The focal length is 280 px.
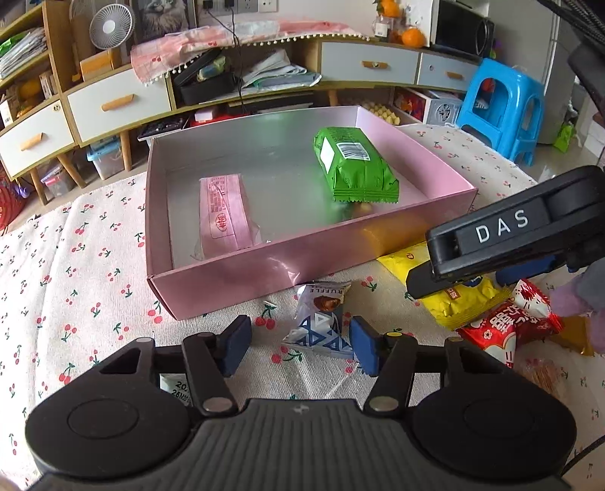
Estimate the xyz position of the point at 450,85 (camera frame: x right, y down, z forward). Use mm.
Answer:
(740, -842, 1044)

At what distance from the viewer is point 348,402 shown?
0.199 feet

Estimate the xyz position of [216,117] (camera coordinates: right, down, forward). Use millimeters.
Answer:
(-298, -497, 888)

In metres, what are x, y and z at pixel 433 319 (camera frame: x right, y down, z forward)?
(0.088, 0.042, 0.168)

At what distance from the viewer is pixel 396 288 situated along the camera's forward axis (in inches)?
7.32

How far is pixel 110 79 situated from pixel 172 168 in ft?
2.438

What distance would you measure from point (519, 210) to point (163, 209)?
238mm

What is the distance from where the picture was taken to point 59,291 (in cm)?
17.3

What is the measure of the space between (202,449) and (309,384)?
10.5 centimetres

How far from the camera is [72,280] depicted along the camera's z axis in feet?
0.592

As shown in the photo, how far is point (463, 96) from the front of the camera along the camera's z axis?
1.114 m

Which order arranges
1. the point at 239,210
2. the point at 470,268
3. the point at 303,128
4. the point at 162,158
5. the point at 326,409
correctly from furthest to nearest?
1. the point at 303,128
2. the point at 162,158
3. the point at 239,210
4. the point at 470,268
5. the point at 326,409

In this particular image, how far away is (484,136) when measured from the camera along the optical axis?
3.245ft

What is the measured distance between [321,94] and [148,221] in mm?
1129

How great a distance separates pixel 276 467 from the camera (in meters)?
0.041

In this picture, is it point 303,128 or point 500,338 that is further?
point 303,128

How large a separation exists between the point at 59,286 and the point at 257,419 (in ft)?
0.763

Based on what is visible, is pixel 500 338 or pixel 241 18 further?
pixel 241 18

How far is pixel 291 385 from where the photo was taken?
0.139 m

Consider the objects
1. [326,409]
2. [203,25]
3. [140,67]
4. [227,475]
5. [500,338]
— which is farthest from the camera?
[203,25]

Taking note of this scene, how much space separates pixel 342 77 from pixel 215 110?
49.4 centimetres

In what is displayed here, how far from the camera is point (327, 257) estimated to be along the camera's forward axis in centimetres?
17.4

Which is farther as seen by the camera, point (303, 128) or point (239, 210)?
point (303, 128)
